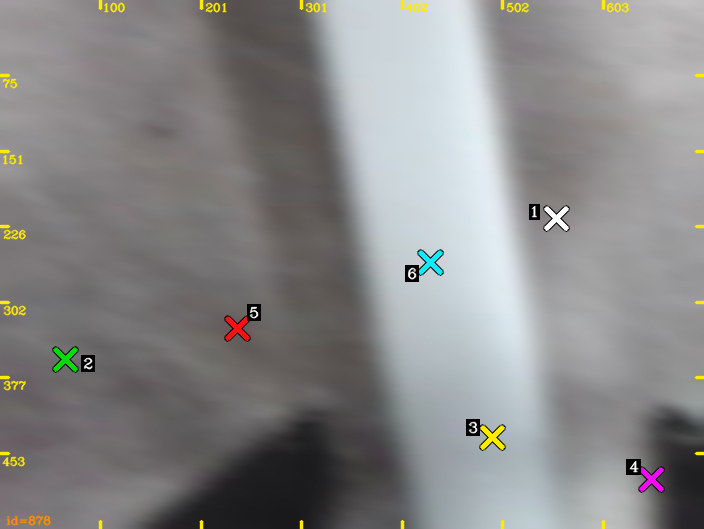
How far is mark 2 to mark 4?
About 0.080 m
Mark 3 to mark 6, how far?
About 0.023 m
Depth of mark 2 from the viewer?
About 0.140 m
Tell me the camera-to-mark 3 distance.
About 0.124 m
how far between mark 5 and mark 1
About 0.046 m
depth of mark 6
About 0.121 m
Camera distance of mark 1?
About 0.135 m
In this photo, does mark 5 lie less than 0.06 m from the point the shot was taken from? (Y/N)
N
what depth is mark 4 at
About 0.134 m
